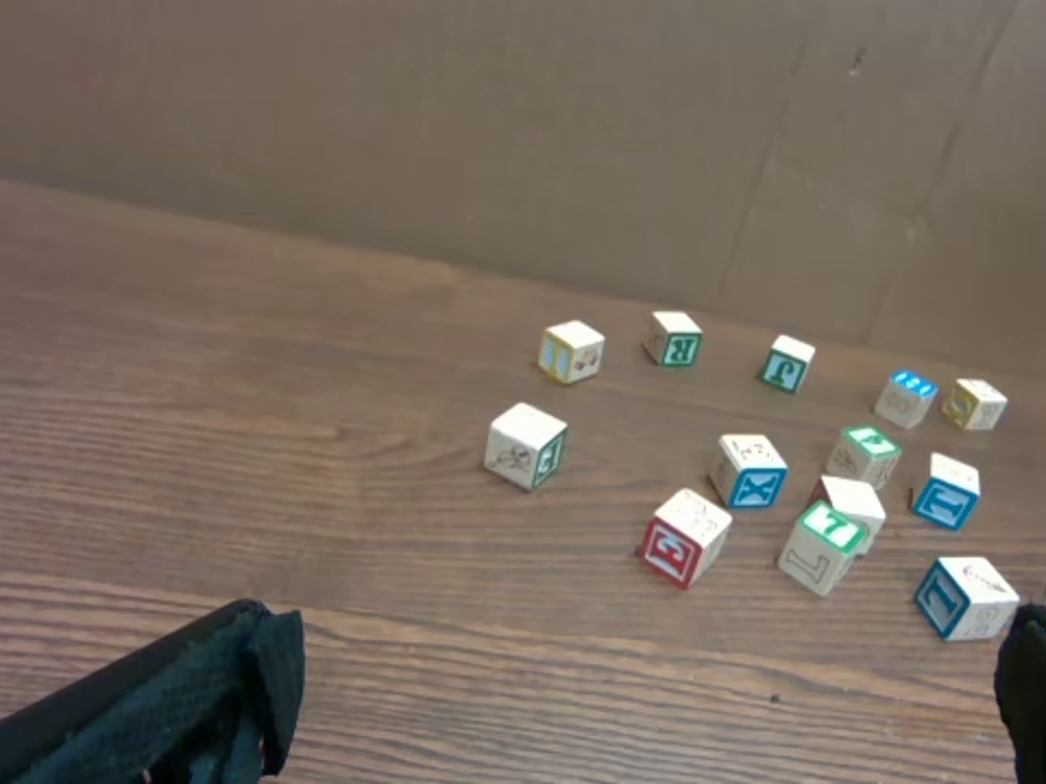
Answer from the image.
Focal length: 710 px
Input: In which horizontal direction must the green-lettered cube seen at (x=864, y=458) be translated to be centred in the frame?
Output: left
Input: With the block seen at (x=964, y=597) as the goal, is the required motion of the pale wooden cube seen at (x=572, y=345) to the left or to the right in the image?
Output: right
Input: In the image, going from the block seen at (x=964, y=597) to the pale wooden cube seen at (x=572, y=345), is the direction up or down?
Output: up
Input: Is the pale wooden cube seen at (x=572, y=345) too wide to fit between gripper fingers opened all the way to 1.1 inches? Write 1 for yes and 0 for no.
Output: 1
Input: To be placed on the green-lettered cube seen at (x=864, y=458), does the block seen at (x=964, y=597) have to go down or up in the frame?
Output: up
